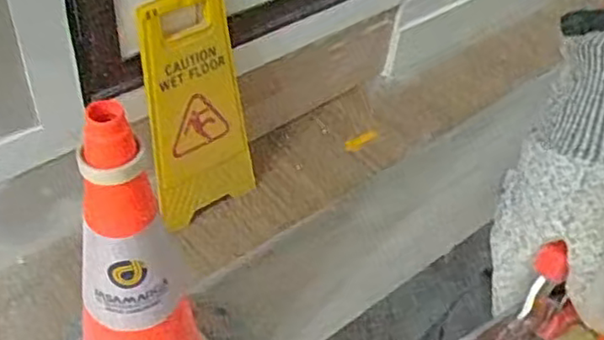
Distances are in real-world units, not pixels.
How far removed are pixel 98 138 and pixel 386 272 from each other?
1.06m

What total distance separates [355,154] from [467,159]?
344 mm

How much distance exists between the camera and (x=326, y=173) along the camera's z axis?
2.03 m

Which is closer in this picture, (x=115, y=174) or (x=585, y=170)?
(x=585, y=170)

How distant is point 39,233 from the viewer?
163.5cm

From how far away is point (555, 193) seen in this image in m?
0.31

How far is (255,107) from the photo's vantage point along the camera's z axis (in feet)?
6.52

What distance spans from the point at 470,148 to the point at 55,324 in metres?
1.33

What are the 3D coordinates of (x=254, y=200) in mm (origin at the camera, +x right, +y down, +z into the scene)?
(-141, 91, 1963)

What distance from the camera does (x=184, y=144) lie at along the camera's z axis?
168.7cm

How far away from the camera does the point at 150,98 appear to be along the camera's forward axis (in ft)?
5.08

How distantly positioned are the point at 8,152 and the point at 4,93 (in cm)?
16.4

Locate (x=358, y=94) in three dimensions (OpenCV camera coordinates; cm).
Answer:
(19.2, -25.9, 229.6)

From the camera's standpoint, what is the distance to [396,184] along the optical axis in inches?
79.25

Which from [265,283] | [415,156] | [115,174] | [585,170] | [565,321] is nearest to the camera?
[585,170]

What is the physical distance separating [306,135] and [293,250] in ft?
1.70

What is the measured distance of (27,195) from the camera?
156.1cm

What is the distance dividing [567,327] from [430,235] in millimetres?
1511

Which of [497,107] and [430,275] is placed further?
[497,107]

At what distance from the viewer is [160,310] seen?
3.541ft

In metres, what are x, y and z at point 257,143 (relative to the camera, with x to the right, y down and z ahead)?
(-0.140, -0.083, 2.060)

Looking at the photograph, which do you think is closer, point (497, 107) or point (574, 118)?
point (574, 118)

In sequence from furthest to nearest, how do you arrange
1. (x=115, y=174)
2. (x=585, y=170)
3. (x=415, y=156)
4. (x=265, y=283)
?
1. (x=415, y=156)
2. (x=265, y=283)
3. (x=115, y=174)
4. (x=585, y=170)
